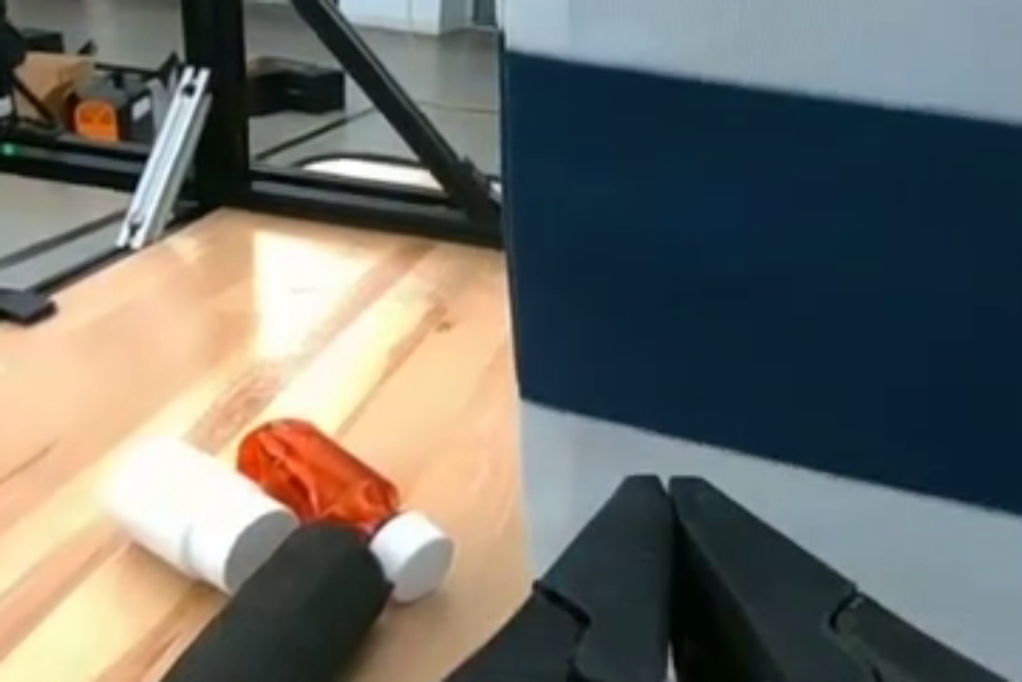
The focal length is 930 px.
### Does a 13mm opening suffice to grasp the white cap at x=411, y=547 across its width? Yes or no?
No.

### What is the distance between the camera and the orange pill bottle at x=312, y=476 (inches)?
14in.

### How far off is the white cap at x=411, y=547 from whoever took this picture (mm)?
336mm.

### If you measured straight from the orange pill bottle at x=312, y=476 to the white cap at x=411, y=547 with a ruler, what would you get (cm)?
6cm.

